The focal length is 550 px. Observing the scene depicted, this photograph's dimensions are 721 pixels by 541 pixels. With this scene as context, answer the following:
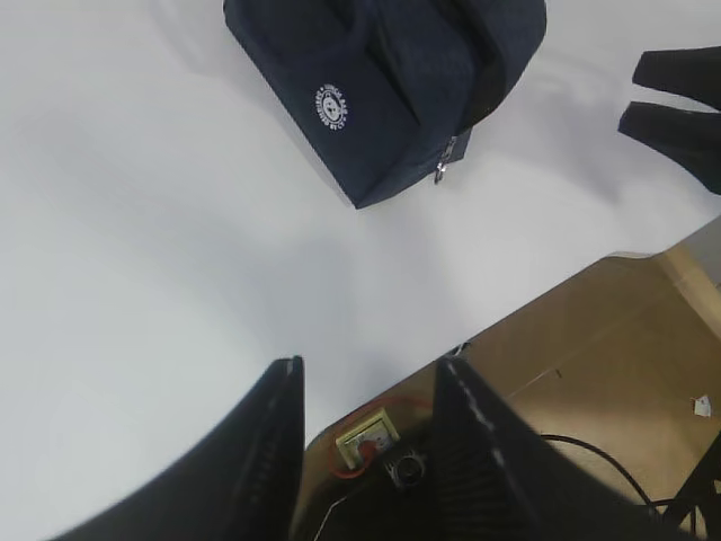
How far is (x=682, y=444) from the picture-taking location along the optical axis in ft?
4.206

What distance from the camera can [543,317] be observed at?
1310mm

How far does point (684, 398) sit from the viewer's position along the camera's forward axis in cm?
131.2

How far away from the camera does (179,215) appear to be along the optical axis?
1.510 feet

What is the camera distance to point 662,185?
55.6cm

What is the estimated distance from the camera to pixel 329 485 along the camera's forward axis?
112.4 centimetres

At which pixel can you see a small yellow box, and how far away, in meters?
(367, 433), 1.159 meters

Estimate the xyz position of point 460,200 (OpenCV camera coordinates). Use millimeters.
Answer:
(92, -48, 510)

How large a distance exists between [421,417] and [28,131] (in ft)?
3.190

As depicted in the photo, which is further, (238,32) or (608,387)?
(608,387)

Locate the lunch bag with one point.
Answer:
(383,103)

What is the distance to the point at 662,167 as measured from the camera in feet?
1.844

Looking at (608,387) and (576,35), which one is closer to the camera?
(576,35)

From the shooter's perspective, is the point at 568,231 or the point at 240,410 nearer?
the point at 240,410

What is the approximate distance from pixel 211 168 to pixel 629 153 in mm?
406

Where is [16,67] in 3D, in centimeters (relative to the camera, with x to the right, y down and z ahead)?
(-29.1, -15.6, 47.2)

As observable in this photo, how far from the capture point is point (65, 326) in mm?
422

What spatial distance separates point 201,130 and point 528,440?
0.453m

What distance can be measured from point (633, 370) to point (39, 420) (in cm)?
127.1
